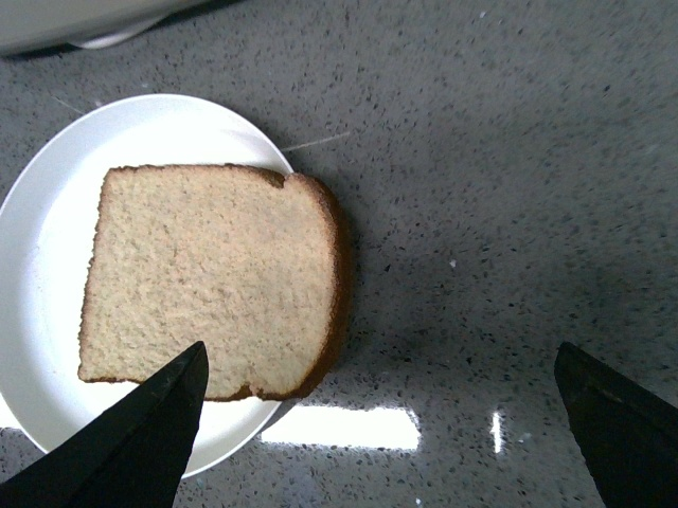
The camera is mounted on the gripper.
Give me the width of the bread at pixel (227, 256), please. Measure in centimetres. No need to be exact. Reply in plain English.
Something like 8 centimeters.
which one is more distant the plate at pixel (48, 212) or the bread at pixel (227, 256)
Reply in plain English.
The plate is more distant.
